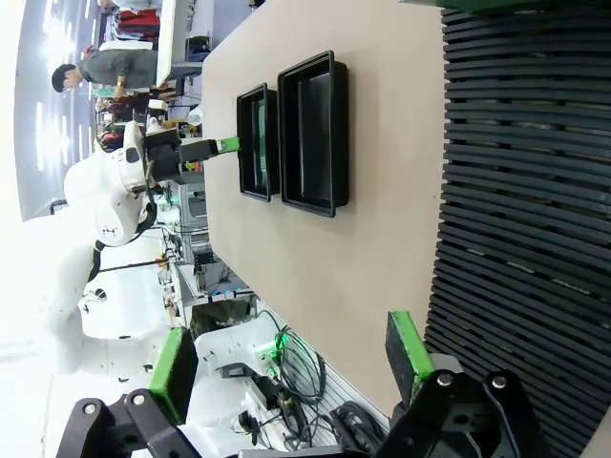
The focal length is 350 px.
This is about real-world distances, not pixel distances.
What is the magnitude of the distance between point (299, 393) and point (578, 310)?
0.886m

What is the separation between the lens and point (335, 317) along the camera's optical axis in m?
0.466

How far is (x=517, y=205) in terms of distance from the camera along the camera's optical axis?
0.659ft

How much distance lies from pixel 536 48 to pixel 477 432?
8.59 inches

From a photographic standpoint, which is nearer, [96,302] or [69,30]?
[96,302]

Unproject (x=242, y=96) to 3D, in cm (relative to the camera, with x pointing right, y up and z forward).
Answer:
(-11.8, 25.4, 59.0)

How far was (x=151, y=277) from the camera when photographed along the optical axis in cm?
248.7

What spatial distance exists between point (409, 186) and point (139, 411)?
11.53 inches

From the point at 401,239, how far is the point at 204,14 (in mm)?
4369

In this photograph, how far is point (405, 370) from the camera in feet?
0.359

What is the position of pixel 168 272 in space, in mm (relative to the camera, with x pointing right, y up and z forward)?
(-1082, -287, 2552)

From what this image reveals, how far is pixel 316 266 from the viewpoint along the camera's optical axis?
0.496m

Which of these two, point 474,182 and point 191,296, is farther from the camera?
point 191,296

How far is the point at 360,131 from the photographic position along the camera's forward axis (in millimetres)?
365

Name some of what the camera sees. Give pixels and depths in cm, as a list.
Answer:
- rack (525, 191): 19.4 cm

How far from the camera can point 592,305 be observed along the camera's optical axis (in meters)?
0.158

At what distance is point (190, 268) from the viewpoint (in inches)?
112.49

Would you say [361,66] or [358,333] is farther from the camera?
[358,333]
